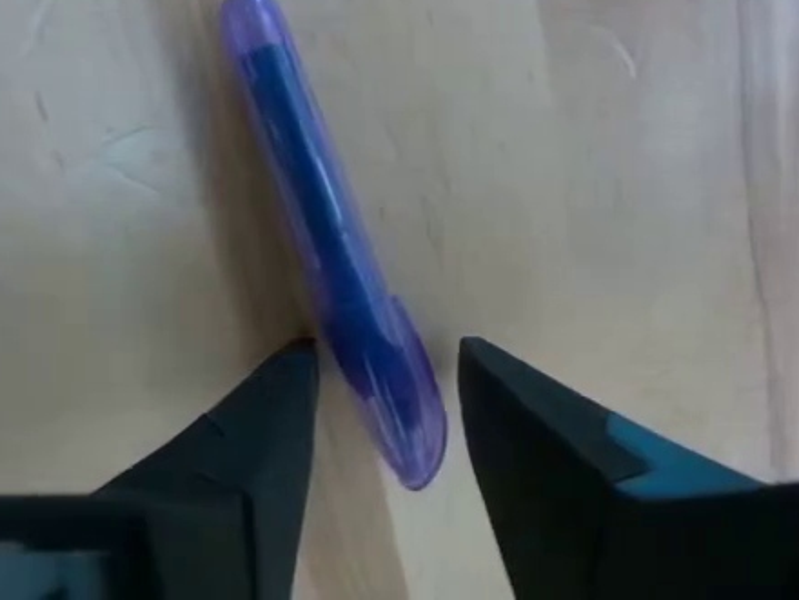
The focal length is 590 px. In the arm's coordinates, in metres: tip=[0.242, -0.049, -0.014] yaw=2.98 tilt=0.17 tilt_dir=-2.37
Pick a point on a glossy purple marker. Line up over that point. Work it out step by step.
Glossy purple marker: pixel (329, 244)
Spot straight below the gripper: (396, 368)
Gap right in the picture ≈ -0.012 m
Gap up in the picture ≈ 0.023 m
Picture right, in the arm's axes = (cos(yaw), sin(yaw)) = (cos(2.98), sin(2.98)) = (-0.987, 0.161)
Picture up, in the arm's axes = (-sin(yaw), cos(yaw)) = (-0.161, -0.987)
Move = gap right * picture right + gap up * picture up = -0.012 * (-0.987, 0.161) + 0.023 * (-0.161, -0.987) = (0.008, -0.025) m
Target = tip + move = (0.242, -0.049) + (0.008, -0.025) = (0.250, -0.074) m
Length of the move = sqrt(0.008^2 + (-0.025)^2) = 0.026 m
Lined up before moving (within 0.02 m)? 0.026 >= 0.02, so no
